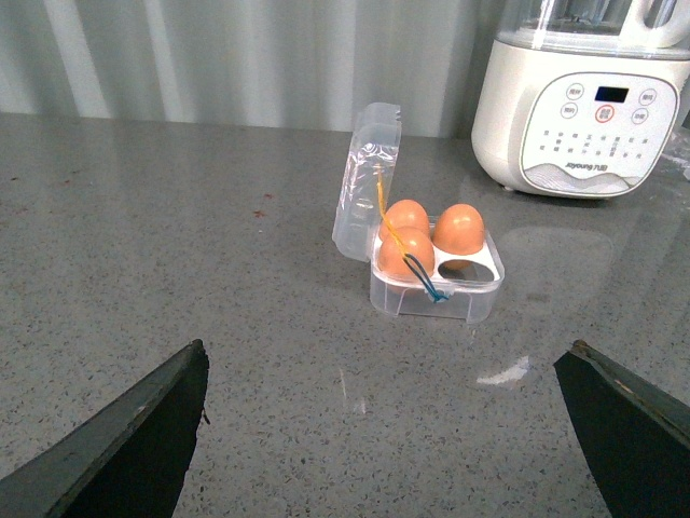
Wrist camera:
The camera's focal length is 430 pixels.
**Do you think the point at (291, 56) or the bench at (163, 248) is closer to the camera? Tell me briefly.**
The bench at (163, 248), by the look of it.

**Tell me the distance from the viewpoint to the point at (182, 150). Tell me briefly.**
Looks like 634 mm.

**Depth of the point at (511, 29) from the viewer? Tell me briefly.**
I'd say 519 mm.

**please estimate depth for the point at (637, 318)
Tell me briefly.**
Close to 336 mm.

